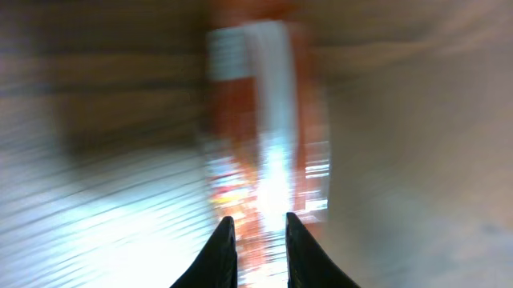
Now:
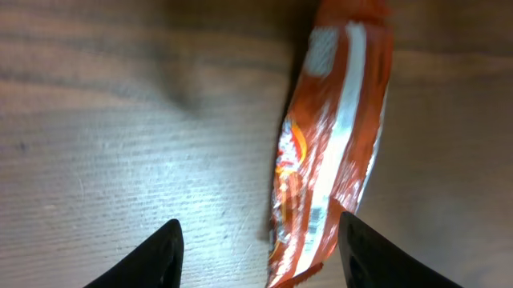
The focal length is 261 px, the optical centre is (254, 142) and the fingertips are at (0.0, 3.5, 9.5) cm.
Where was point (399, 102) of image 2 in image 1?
[333, 97]
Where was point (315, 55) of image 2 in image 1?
[221, 63]
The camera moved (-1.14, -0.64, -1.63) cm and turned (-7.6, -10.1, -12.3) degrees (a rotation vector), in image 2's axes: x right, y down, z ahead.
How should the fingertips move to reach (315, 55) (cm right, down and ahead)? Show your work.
Same point in image 1: (221, 63)
Lens distortion: small
Corrected for the turn = (221, 63) rotated by (7.6, 10.1, 12.3) degrees = (289, 23)
Shift in y = 23 − 55 = -32 px
Pixels from centre = 23 − 142 = -119 px
Depth = (focal length × move down − pixels from centre × move ahead) / shift = (261 × (-0.64) − (-119) × (-1.63)) / (-32) = (-167.04 − 193.97) / (-32) = -361.01 / (-32) = 11.3 cm
Right of the camera = (x − centre x) × depth / focal length = (315 − 254) × 11.3 / 261 = 2.6 cm
Down from the camera = (y − centre y) × depth / focal length = (55 − 142) × 11.3 / 261 = -3.8 cm
Offset = (right, down, depth) − fingertips = (2.6, -3.8, 11.3) − (0.0, 3.5, 9.5) = (2.6, -7.3, 1.8) cm
If I closed now, would that point be between the fingertips? no
